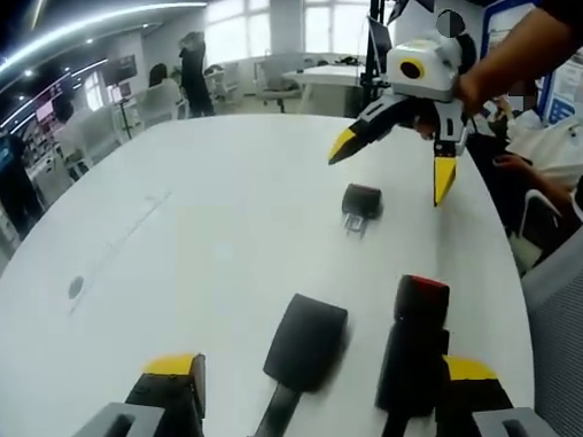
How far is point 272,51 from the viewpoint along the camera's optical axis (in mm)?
4041

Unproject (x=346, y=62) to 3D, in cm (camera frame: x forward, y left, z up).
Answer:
(313.5, -76.1, 244.2)

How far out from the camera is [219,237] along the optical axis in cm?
30.9

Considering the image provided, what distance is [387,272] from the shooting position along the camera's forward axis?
0.245 m

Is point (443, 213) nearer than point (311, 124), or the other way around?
point (443, 213)

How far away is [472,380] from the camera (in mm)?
59

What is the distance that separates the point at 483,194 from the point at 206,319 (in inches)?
19.44

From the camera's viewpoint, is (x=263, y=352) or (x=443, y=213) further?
(x=443, y=213)

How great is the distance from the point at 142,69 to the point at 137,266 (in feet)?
17.112

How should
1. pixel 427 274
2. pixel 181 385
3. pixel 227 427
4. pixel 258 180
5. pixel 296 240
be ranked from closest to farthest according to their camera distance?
pixel 181 385 < pixel 227 427 < pixel 427 274 < pixel 296 240 < pixel 258 180

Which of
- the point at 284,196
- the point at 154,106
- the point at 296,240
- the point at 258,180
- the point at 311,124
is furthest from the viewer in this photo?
the point at 154,106

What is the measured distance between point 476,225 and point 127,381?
0.492 m

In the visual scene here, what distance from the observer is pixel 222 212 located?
0.351m

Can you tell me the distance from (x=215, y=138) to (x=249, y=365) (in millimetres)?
587

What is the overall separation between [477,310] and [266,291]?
0.232 m

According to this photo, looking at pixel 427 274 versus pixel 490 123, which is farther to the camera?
pixel 490 123

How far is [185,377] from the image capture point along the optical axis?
0.075 metres

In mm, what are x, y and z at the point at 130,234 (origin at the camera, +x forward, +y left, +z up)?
(334, 265, -18)

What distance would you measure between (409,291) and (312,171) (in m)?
0.283

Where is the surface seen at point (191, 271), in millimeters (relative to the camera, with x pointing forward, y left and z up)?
(268, 121, -60)

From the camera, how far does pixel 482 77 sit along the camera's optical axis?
0.207 metres

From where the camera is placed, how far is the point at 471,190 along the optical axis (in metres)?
0.363

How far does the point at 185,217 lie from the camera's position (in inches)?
13.81
